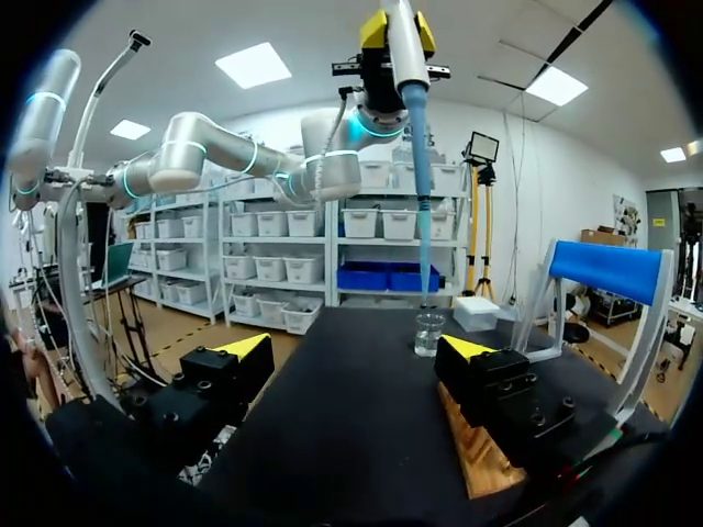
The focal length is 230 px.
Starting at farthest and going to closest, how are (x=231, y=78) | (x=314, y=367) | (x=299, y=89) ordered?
(x=299, y=89), (x=231, y=78), (x=314, y=367)

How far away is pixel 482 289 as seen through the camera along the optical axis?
1.921 m

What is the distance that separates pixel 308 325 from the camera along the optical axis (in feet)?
6.223

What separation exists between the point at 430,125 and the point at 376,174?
1.119 m

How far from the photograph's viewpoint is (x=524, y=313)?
7.64 inches

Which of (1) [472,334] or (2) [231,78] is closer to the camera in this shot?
(1) [472,334]

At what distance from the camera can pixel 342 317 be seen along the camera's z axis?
70.1cm

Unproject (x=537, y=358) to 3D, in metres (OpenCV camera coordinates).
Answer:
(0.400, 0.226, 0.356)

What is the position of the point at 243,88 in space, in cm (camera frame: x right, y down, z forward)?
(-127.4, -189.5, 187.3)

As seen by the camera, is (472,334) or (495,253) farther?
(495,253)

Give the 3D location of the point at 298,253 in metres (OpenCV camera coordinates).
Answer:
(-0.635, -0.034, 2.494)

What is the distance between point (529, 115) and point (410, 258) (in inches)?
100.59

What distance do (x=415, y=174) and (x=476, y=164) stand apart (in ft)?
6.114

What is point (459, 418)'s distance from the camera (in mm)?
240

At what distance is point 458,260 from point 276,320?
1.926 metres

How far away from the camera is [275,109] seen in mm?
2434

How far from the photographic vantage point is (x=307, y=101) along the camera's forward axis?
7.751ft

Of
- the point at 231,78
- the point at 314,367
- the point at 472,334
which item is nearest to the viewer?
the point at 314,367

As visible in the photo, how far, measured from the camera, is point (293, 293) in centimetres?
230.8

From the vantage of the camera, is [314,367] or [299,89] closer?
[314,367]

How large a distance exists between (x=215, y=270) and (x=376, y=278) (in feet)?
6.490

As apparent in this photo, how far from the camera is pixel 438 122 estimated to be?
221.7 cm

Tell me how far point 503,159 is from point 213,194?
3.350 metres
